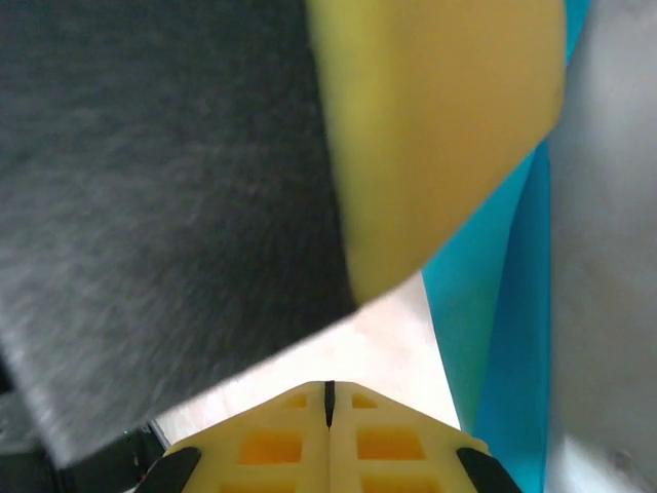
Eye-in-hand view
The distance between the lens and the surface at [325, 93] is 28 mm.
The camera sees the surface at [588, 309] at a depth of 81 mm.
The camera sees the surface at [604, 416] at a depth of 81 mm.
